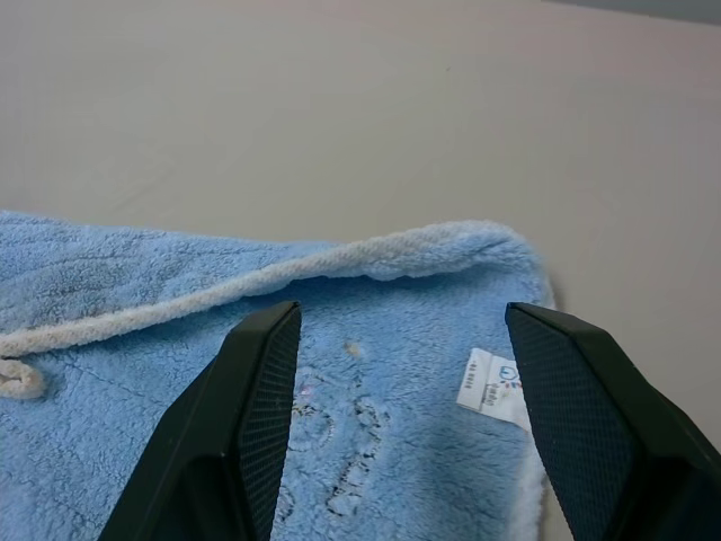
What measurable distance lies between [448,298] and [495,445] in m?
0.055

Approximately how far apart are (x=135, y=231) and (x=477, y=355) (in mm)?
146

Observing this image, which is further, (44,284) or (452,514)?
(44,284)

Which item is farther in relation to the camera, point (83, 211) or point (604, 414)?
point (83, 211)

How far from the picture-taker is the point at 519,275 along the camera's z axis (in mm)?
162

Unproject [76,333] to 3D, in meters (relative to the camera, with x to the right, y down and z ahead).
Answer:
(-0.098, 0.022, 0.155)

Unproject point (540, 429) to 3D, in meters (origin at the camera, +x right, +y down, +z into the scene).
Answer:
(0.036, 0.031, 0.086)

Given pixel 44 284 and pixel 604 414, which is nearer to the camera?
pixel 604 414

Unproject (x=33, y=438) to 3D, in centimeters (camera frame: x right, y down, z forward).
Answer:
(-10.2, 5.3, 13.9)

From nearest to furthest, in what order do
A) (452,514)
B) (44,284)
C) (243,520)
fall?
(243,520) < (452,514) < (44,284)

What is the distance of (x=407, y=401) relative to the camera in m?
0.147

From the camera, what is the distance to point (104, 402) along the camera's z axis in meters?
0.146

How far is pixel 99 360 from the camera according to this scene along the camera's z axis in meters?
0.157

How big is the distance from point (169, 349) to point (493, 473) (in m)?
0.117

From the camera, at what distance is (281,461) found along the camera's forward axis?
8.1cm

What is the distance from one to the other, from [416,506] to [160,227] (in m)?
0.163

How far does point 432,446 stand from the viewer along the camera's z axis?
5.45 inches

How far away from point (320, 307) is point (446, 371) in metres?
0.052

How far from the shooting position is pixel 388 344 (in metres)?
0.159

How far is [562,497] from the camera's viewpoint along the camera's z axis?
0.252 feet

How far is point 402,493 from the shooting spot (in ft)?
0.429

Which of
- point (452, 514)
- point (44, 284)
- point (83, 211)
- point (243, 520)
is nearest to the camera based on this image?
point (243, 520)

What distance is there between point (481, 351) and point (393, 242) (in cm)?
4.9
